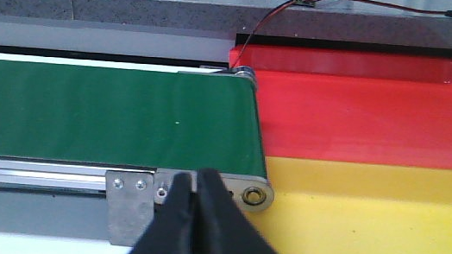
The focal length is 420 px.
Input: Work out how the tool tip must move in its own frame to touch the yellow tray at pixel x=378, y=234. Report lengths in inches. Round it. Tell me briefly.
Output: 6 inches right, 6 inches down and 7 inches forward, gripper frame.
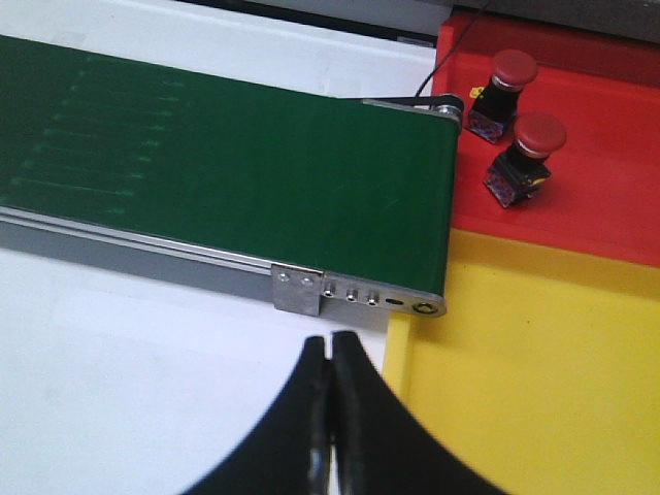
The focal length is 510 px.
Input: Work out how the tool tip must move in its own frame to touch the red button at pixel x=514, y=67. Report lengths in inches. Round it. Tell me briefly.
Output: 6 inches right, 2 inches up and 13 inches forward, gripper frame.
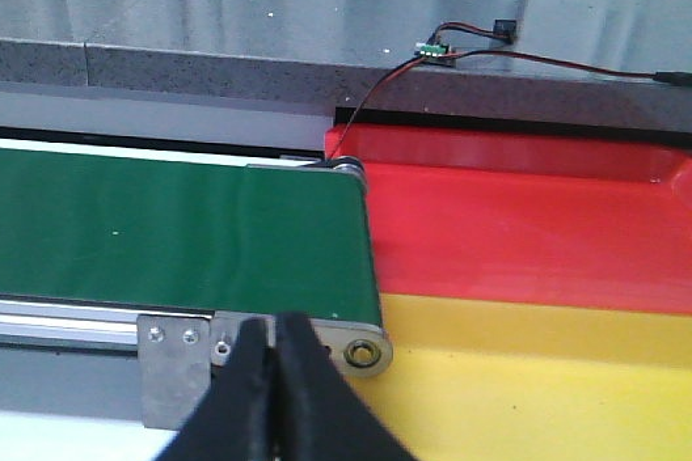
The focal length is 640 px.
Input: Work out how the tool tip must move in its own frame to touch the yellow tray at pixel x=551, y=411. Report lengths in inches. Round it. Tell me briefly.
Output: 6 inches right, 6 inches down and 7 inches forward, gripper frame.
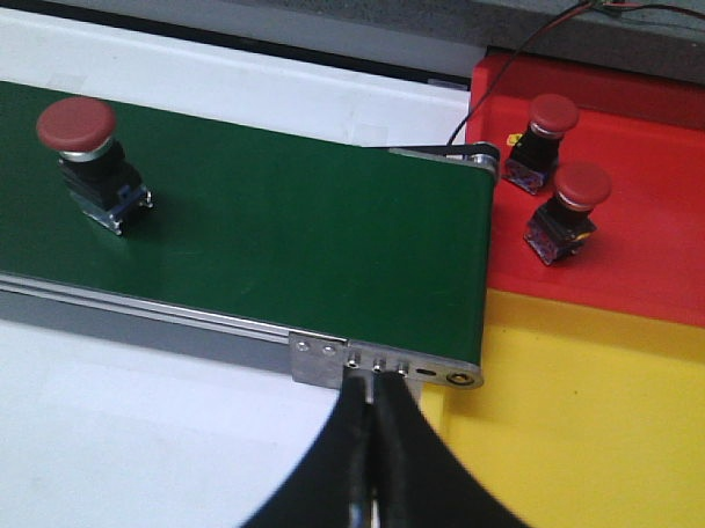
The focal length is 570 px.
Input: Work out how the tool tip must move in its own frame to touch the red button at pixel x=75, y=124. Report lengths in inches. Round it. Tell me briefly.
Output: 6 inches left, 1 inch up and 8 inches forward, gripper frame.
